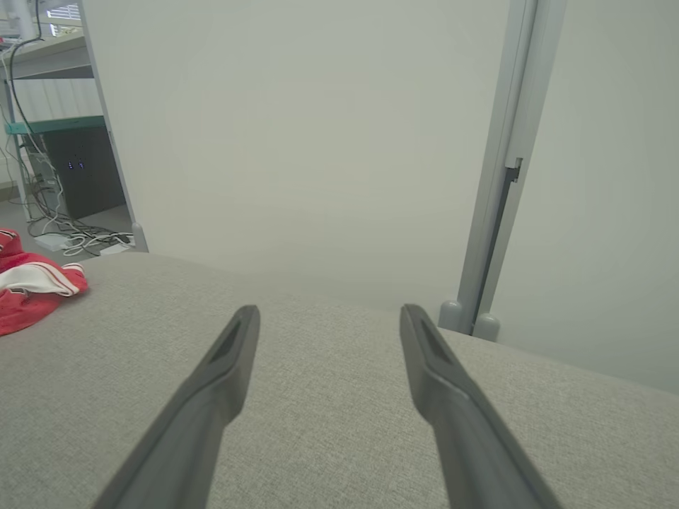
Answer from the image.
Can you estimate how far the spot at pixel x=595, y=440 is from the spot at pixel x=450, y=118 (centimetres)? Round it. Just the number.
47

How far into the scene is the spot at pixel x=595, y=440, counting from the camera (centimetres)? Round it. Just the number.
24

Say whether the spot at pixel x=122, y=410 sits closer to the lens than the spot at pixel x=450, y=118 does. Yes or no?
yes

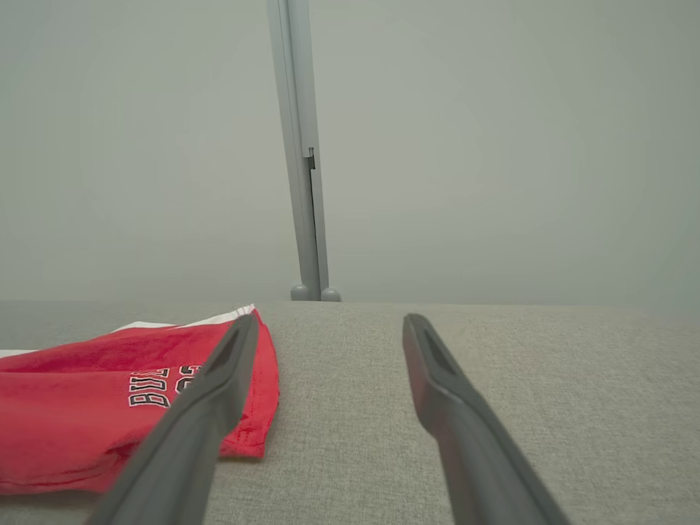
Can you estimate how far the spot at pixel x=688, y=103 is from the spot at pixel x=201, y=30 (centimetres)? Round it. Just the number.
72

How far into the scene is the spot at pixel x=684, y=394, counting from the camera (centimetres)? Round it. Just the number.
26

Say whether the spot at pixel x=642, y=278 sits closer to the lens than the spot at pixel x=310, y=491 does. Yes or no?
no

